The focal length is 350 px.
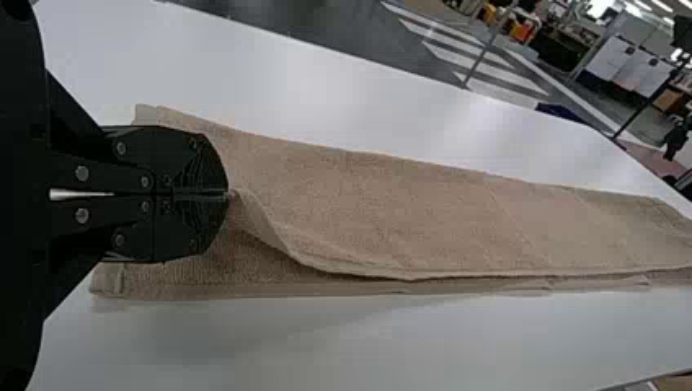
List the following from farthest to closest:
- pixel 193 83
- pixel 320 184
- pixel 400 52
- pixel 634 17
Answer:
pixel 634 17
pixel 400 52
pixel 193 83
pixel 320 184

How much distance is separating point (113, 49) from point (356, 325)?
0.383 metres

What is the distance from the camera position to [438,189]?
15.83 inches

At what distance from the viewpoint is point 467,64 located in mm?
4850

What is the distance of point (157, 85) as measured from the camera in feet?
1.185

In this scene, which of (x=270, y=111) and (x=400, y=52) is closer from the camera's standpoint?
(x=270, y=111)

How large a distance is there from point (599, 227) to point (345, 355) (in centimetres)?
45.6

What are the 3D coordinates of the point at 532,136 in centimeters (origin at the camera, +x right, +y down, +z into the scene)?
(37.7, -11.7, 71.1)

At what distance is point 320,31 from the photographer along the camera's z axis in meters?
3.535

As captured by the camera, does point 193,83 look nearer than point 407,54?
Yes

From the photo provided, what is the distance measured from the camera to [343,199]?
32.9cm

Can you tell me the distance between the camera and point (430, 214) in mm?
363

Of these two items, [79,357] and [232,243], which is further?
[232,243]

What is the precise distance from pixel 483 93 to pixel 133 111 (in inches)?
170.06

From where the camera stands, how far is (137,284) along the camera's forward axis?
20.4 cm

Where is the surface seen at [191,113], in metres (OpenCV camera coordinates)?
(-0.152, -0.080, 0.347)

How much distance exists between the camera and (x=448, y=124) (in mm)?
580

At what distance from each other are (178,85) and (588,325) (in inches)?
18.75

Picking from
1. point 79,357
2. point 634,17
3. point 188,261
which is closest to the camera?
point 79,357

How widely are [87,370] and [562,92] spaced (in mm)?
7324

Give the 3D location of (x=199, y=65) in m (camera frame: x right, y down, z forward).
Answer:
(-0.176, -0.154, 0.422)

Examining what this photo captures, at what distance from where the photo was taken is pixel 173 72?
1.280 ft

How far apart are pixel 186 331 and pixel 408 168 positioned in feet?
0.938
